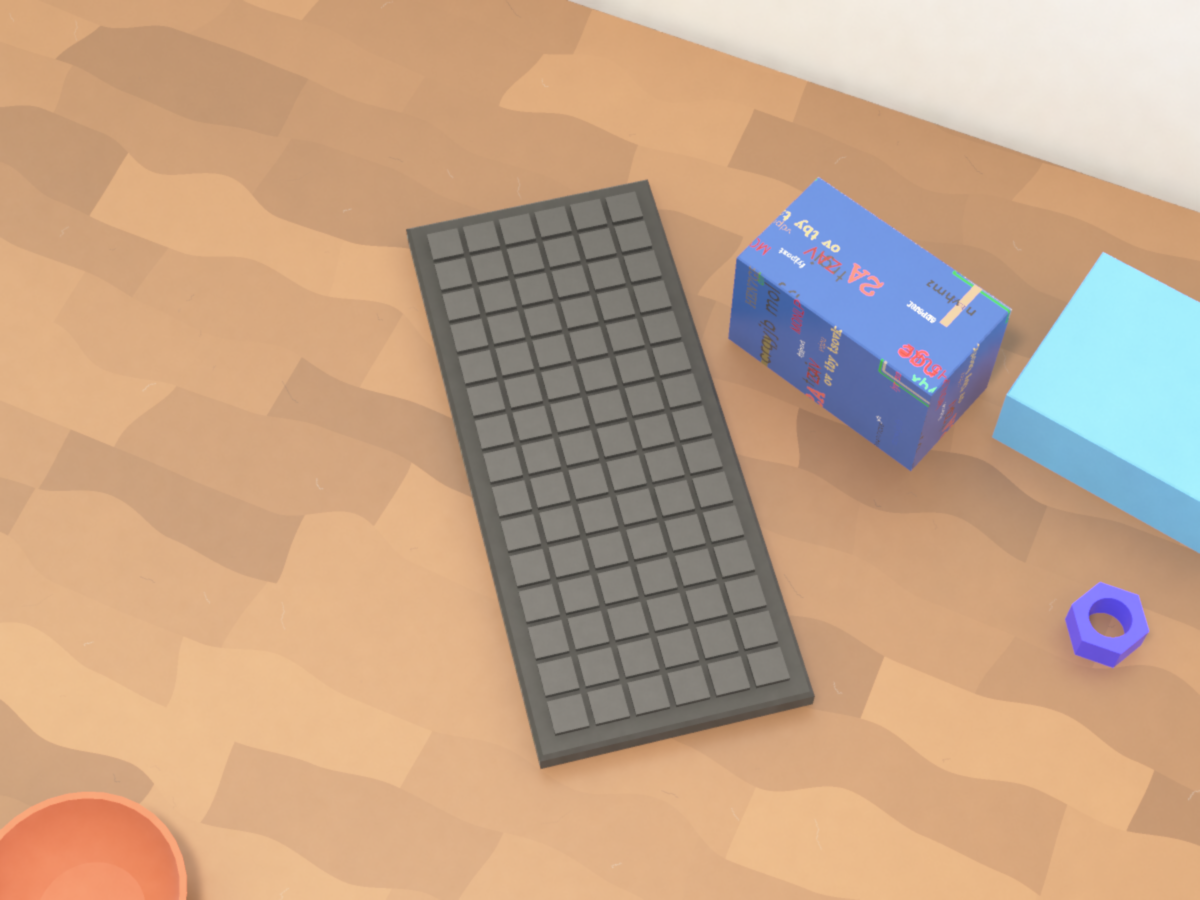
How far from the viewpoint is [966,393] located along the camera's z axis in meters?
1.024

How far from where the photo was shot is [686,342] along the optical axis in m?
1.052

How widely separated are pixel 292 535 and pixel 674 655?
0.197 m

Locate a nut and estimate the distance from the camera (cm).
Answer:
[1114,607], 98.8 cm

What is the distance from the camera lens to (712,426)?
1.029m

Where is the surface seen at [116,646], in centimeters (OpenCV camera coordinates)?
(-22.8, 9.3, 98.8)

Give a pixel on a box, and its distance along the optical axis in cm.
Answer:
(865,322), 98.6 cm

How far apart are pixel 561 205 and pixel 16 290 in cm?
28.6

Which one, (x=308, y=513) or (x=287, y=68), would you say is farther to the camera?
(x=287, y=68)

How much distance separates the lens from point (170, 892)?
0.913 metres

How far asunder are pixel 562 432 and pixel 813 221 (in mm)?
159

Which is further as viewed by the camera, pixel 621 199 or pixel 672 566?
pixel 621 199

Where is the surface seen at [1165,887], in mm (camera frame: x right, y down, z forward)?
(252, 195, 932)

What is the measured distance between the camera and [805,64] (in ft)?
3.785

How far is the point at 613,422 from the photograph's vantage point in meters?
1.030

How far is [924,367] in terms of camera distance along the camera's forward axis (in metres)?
0.974

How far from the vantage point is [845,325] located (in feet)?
3.232

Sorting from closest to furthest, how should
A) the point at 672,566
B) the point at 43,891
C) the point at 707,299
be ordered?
the point at 43,891, the point at 672,566, the point at 707,299

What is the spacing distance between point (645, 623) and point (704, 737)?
5.9cm
